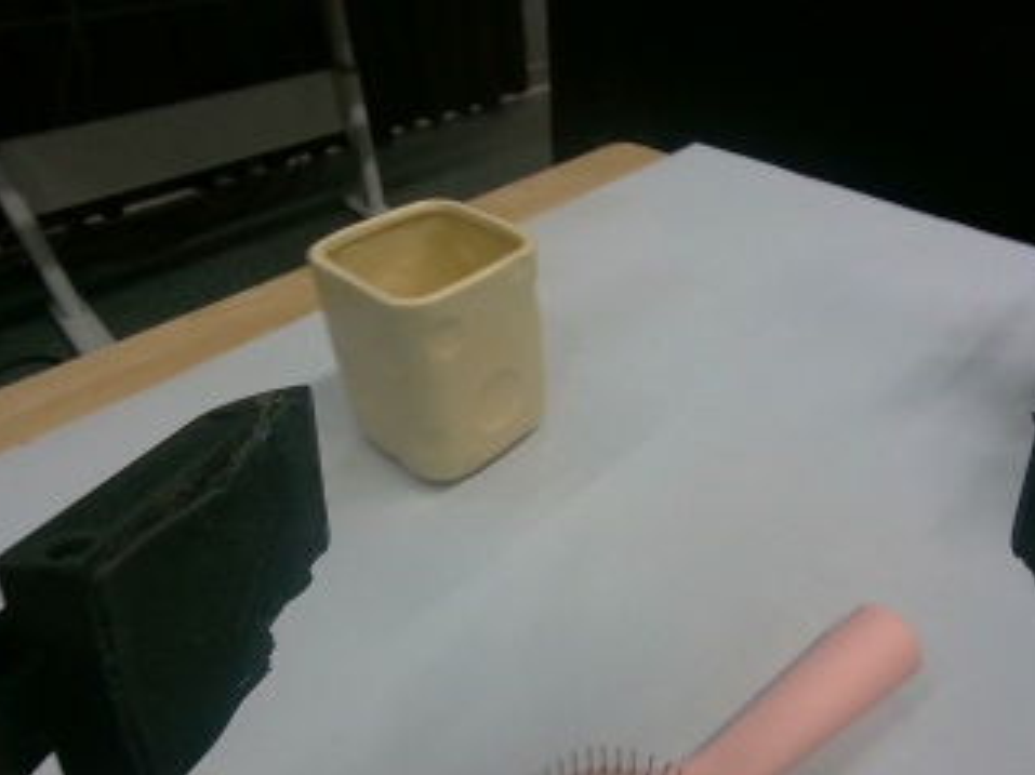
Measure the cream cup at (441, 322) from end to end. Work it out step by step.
Actual size ~ 13.4 cm
Edge pixels: (406, 204), (484, 465)
Size in the image = sqrt((484 - 406)**2 + (465 - 204)**2) = 272 px
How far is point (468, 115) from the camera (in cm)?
244.9
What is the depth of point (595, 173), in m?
0.685
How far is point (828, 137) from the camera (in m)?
0.955
